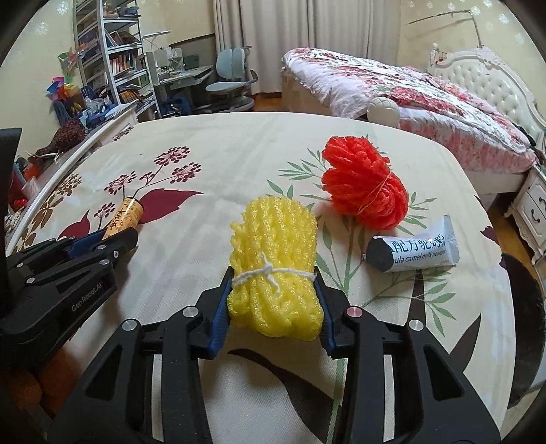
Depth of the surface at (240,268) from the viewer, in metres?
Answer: It's about 0.094m away.
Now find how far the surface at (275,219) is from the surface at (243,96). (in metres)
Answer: That's roughly 2.624m.
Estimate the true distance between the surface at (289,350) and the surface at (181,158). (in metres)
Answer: It's about 0.261m.
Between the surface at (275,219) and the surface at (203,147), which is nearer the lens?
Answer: I'd say the surface at (275,219).
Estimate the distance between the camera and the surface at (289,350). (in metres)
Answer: Roughly 0.104m from the viewpoint.
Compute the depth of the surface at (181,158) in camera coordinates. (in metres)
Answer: Its depth is about 0.261m.
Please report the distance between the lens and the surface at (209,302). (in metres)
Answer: Maybe 0.083m.
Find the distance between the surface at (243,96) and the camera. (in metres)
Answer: That's 2.222m.
